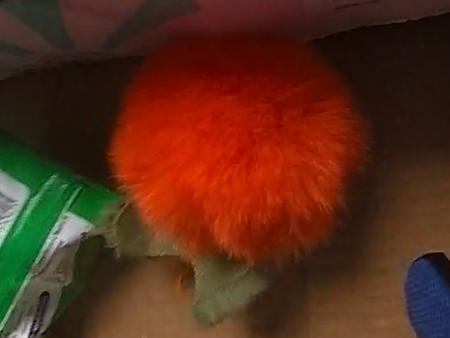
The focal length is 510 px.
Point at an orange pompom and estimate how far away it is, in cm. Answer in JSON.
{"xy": [241, 139], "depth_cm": 12.6}
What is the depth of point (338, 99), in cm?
13.3
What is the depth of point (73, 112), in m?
0.20
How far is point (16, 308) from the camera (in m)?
0.18
